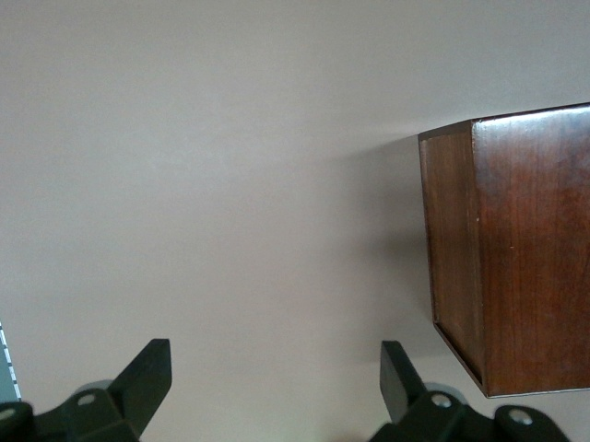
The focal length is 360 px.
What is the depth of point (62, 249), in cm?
66.5
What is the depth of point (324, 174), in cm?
62.0
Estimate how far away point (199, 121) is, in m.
0.615
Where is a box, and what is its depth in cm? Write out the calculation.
Pixel: (516, 249)
Endpoints: (503, 115), (525, 394)
Size in the image = sqrt((525 - 503)**2 + (394 - 115)**2) = 280 px
Real size ~ 34.1 cm
Depth = focal length * real size / size in the image = 360 * 34.1 / 280 = 43.8 cm
